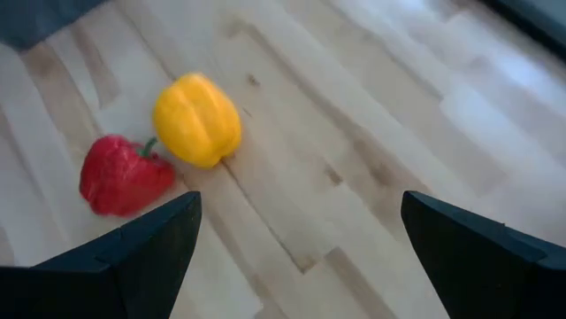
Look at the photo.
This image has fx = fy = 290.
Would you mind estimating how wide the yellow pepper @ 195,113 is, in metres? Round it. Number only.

0.08

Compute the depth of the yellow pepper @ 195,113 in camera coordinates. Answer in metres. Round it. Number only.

0.25

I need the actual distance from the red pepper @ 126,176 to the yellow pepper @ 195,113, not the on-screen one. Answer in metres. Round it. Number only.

0.08

